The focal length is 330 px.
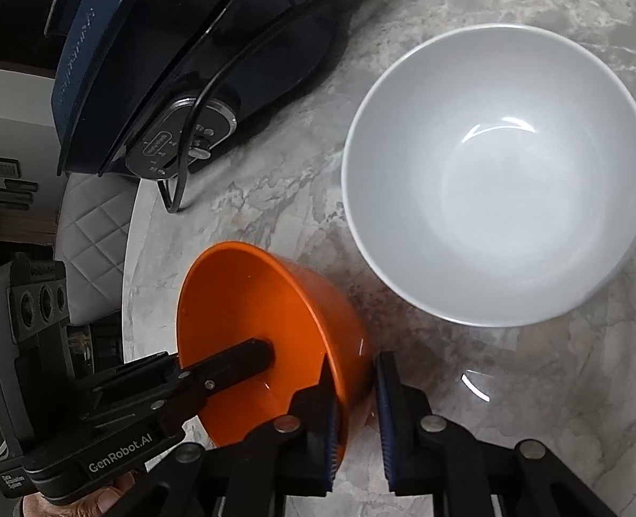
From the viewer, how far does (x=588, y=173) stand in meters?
0.088

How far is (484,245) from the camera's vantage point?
4.88 inches

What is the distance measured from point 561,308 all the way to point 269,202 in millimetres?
203

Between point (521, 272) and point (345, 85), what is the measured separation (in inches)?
6.57

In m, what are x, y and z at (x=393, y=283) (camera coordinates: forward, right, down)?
(0.103, 0.024, 0.008)

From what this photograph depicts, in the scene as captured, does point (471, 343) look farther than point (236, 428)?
No

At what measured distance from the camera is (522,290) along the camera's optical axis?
3.76 inches

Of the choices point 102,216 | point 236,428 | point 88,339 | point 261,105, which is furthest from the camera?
point 88,339

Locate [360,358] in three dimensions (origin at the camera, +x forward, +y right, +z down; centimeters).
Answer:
(11.2, 1.5, 3.5)

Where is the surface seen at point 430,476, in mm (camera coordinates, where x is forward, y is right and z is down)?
(61, 25, 52)

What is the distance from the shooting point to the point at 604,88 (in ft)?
0.204

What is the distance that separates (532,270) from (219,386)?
0.508 ft

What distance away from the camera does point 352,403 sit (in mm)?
99

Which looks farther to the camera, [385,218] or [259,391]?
[259,391]

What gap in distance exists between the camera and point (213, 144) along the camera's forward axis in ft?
0.803

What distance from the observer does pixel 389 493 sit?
5.77 inches

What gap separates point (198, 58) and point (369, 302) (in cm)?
17.9

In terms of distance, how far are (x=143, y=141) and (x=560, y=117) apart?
0.934 feet

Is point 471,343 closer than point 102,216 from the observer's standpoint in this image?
Yes

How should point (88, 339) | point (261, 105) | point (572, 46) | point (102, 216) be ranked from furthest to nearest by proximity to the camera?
1. point (88, 339)
2. point (102, 216)
3. point (261, 105)
4. point (572, 46)

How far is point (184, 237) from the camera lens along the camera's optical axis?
32.9 cm

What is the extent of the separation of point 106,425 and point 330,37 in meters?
0.265

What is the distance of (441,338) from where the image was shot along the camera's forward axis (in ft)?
0.465
